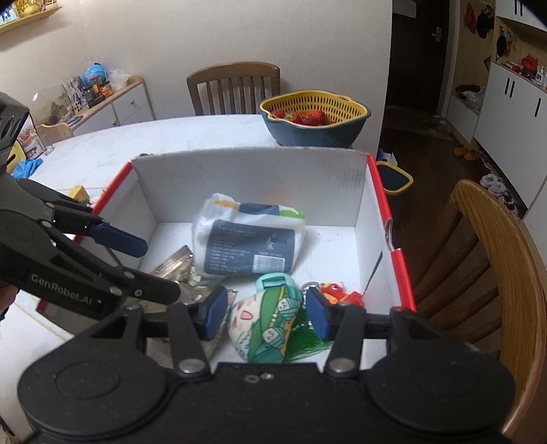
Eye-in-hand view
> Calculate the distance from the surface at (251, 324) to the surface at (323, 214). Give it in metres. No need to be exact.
0.17 metres.
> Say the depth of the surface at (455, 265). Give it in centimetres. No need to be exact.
40 centimetres.
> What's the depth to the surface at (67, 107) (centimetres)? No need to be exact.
86 centimetres.
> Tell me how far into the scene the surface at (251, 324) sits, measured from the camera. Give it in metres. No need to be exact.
0.20 metres.
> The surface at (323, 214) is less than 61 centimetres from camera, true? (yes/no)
Yes.
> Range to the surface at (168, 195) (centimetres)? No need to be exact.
31 centimetres.
